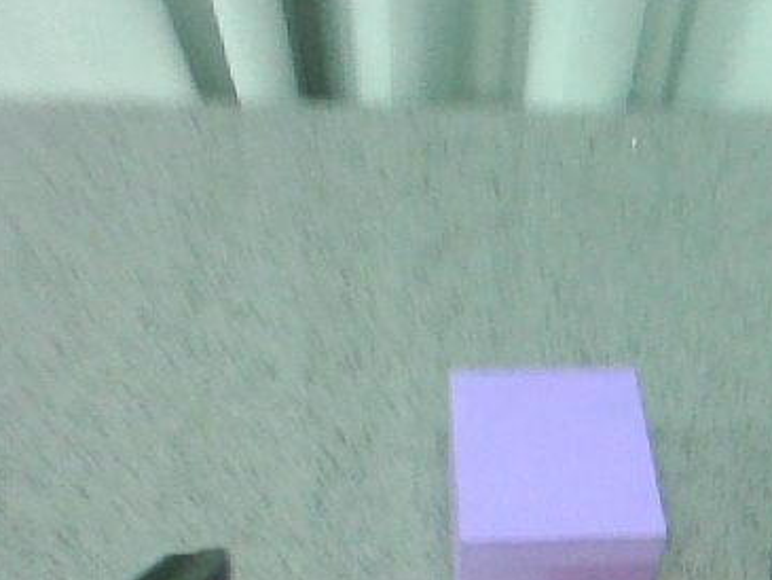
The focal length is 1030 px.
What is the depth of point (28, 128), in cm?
48.0
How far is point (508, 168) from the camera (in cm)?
48.0
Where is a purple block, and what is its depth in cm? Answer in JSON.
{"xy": [559, 513], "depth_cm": 29.8}
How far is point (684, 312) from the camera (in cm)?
42.9
